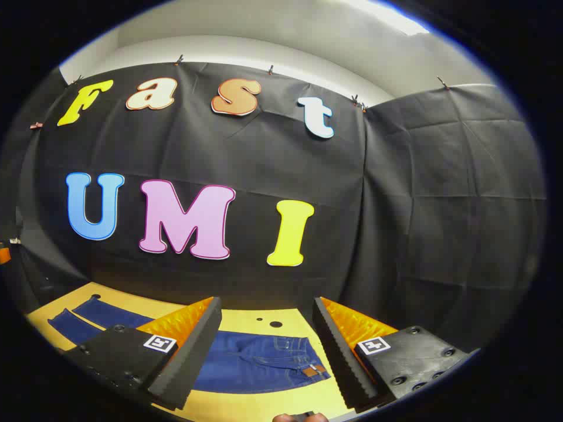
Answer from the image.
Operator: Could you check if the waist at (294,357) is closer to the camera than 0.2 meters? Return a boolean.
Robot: false
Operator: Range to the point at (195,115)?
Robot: 0.661 meters
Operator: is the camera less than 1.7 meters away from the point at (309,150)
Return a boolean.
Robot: true
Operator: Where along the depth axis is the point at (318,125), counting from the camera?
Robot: 0.834 meters
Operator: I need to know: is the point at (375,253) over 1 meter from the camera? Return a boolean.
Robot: false
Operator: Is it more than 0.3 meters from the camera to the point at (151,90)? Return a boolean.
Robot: true
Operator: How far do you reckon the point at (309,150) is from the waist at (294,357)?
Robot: 0.907 meters
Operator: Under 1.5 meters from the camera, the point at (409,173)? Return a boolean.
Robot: true
